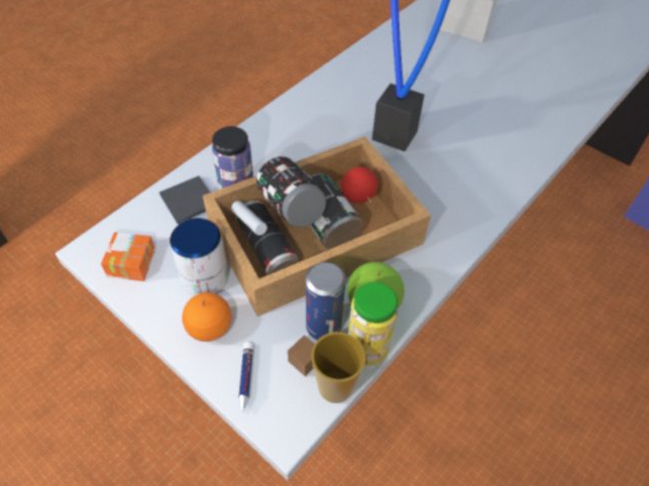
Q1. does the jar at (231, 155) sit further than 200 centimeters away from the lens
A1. no

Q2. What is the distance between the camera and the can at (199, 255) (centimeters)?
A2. approx. 84.1 centimeters

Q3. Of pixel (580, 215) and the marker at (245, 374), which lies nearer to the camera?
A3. the marker at (245, 374)

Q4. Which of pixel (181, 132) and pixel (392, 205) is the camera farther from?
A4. pixel (181, 132)

